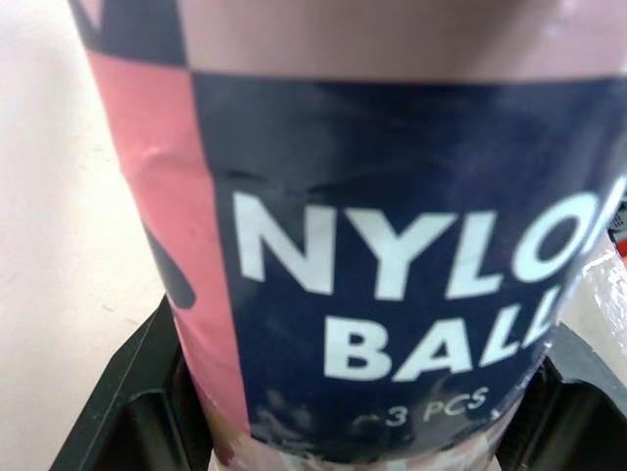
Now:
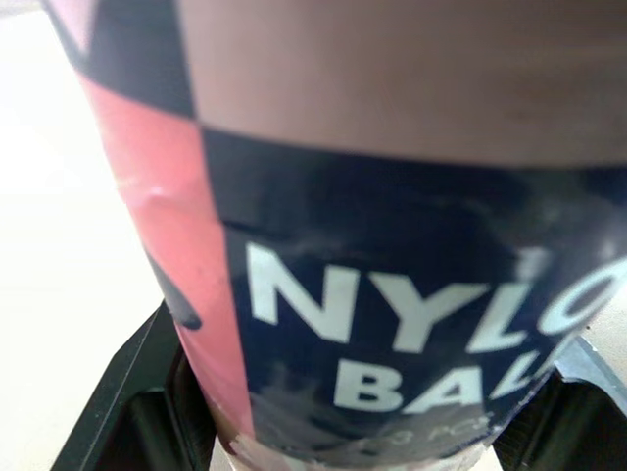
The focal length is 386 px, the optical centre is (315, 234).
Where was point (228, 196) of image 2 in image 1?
moved
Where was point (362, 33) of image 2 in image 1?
out of view
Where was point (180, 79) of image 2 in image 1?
moved
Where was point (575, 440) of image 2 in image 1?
on the gripper
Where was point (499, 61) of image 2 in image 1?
out of view
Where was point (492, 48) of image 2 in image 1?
out of view
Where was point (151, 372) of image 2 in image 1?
on the gripper
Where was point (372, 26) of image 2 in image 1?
out of view
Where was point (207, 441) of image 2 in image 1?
on the gripper
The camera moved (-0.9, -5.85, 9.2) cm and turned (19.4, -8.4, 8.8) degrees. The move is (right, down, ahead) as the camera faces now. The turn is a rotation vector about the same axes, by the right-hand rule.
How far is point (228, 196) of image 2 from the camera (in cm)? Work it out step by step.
Match in image 1: it moved, so can't triangulate
Depth by eye ~ 4.0 cm
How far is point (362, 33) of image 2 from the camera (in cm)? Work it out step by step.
Match in image 1: out of view, so can't triangulate
Depth by eye ~ 3.1 cm
